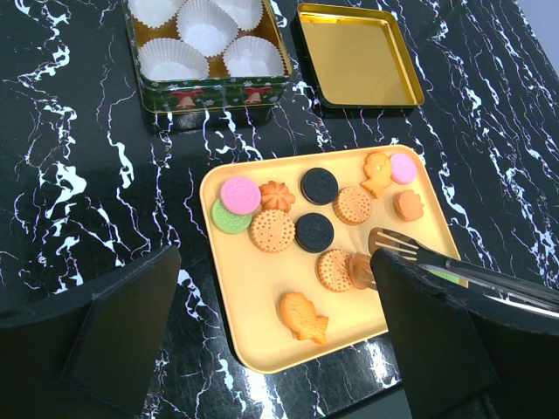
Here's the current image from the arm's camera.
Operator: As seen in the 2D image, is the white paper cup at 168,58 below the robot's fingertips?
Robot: no
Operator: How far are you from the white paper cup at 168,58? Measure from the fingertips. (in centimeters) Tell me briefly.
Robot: roughly 34.2 centimetres
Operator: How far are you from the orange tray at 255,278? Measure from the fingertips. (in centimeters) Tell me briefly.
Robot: roughly 21.7 centimetres
